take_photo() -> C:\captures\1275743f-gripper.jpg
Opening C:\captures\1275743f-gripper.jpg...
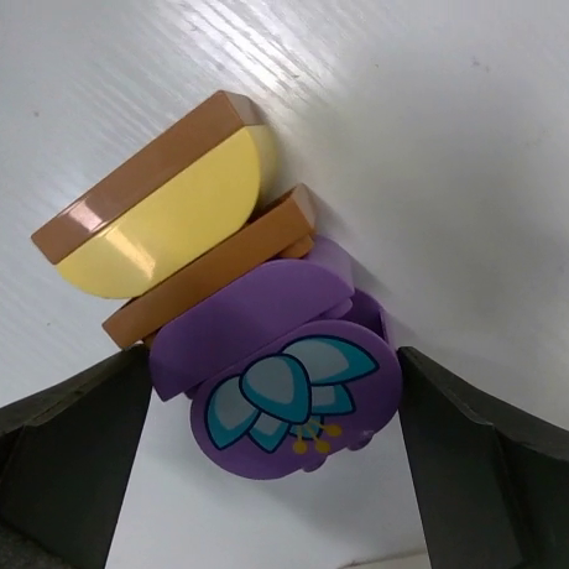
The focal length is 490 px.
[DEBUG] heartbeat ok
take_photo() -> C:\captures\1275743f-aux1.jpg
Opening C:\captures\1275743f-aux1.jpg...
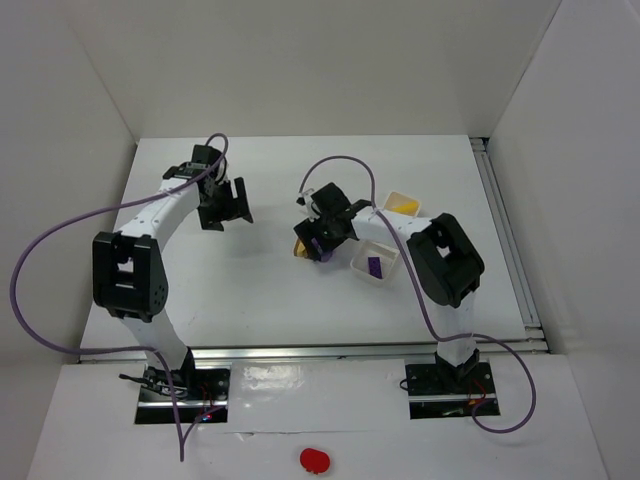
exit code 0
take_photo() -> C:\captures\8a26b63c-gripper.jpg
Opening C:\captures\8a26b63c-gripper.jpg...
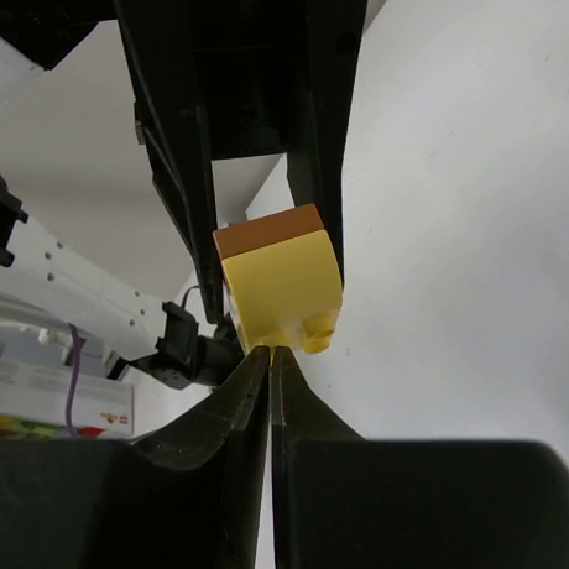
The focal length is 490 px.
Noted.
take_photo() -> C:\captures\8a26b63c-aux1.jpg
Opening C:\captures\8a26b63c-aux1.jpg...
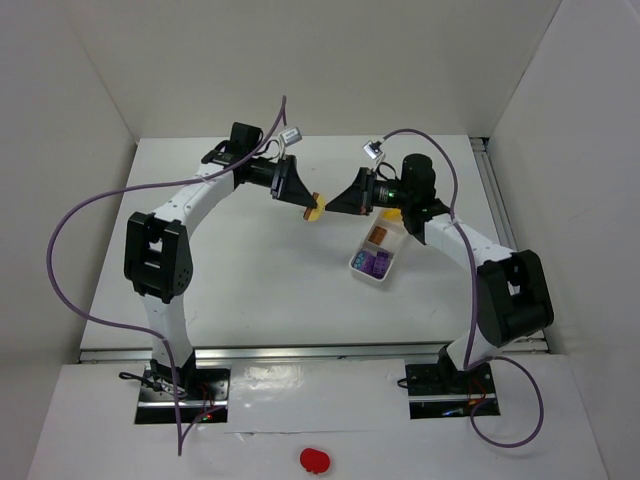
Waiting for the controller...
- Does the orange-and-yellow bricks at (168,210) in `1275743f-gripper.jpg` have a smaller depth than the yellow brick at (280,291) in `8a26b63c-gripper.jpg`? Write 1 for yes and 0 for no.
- 1
